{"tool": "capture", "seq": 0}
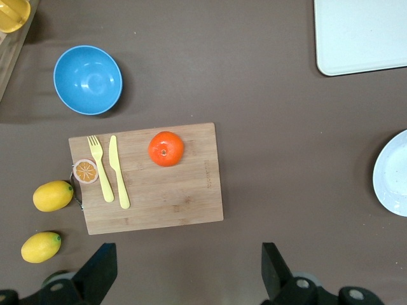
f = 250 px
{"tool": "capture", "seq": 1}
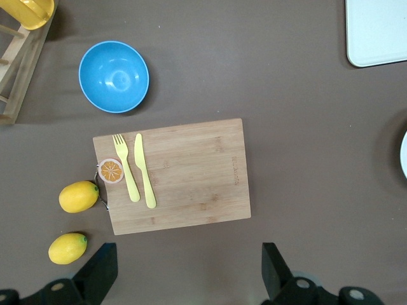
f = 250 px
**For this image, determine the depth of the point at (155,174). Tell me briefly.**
The range from the camera to the point at (155,174) is 55.6cm.

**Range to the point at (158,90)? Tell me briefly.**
Looking through the camera, the point at (158,90) is about 53.4cm away.

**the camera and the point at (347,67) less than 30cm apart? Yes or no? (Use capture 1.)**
no

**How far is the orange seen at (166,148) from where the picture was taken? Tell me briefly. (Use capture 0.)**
The estimated depth of the orange seen at (166,148) from the camera is 50.5cm.

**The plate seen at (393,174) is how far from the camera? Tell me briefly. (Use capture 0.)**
The camera is separated from the plate seen at (393,174) by 59.9cm.

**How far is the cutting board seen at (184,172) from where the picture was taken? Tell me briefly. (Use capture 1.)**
Seen from the camera, the cutting board seen at (184,172) lies at a depth of 55.8cm.

